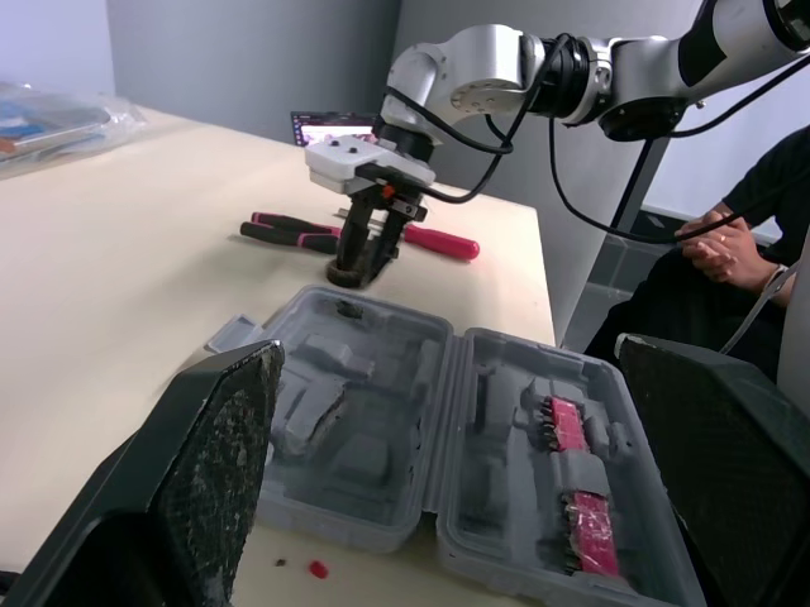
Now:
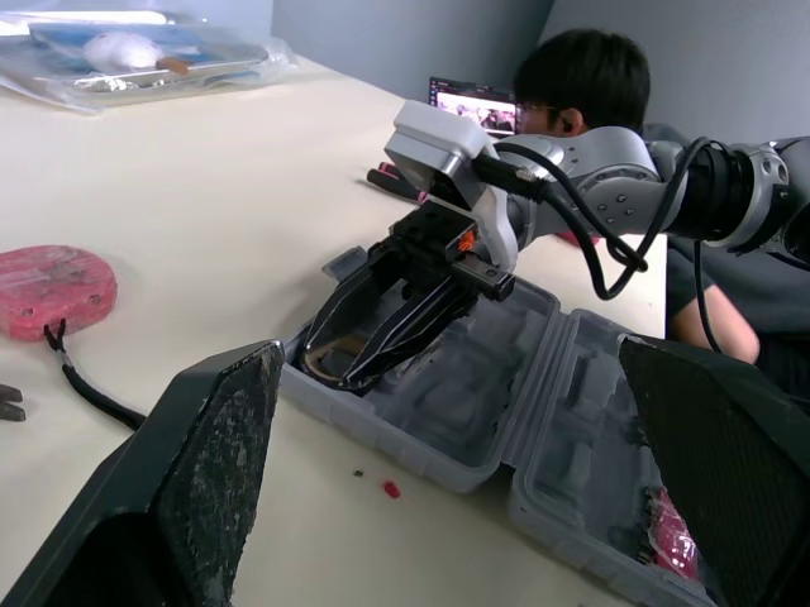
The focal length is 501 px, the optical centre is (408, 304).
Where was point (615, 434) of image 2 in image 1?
[526, 446]
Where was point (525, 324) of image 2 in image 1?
[423, 356]
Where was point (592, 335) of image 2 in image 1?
[488, 351]
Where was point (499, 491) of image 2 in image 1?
[426, 537]
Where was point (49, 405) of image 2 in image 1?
out of view
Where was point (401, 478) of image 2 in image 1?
[326, 554]
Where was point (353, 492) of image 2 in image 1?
[279, 584]
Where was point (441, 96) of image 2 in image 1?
[305, 129]
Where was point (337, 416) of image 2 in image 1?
hidden
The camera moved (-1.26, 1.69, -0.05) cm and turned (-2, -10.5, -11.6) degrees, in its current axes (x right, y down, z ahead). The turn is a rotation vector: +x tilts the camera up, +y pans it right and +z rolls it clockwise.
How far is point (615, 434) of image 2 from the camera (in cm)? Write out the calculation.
In image 1: (526, 446)
Lens distortion: small
Without the rotation = (526, 446) rotated by (2, 10.5, 11.6) degrees = (594, 466)
Disparity in y = 466 - 434 = 32 px
Pixels from centre = 466 - 304 = 162 px
Depth = (focal length × move down - pixels from centre × move ahead) / disparity = (501 × 1.69 - 162 × (-0.05)) / 32 = (846.69 - (-8.1)) / 32 = 854.79 / 32 = 26.7 cm
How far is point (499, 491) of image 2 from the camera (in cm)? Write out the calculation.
In image 1: (426, 537)
Lens distortion: small
Without the rotation = (426, 537) rotated by (2, 10.5, 11.6) degrees = (472, 528)
Disparity in y = 528 - 491 = 37 px
Pixels from centre = 528 - 304 = 224 px
Depth = (focal length × move down - pixels from centre × move ahead) / disparity = (501 × 1.69 - 224 × (-0.05)) / 37 = (846.69 - (-11.2)) / 37 = 857.89 / 37 = 23.2 cm
